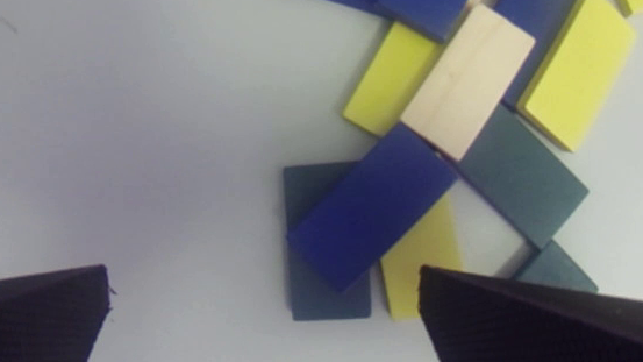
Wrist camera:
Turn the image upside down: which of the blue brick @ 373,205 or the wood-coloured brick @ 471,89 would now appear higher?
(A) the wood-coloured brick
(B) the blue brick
B
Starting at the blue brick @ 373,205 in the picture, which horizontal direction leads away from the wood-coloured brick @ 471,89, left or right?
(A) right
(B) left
B
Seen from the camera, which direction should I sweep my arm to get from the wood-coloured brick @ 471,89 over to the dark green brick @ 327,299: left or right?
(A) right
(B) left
B
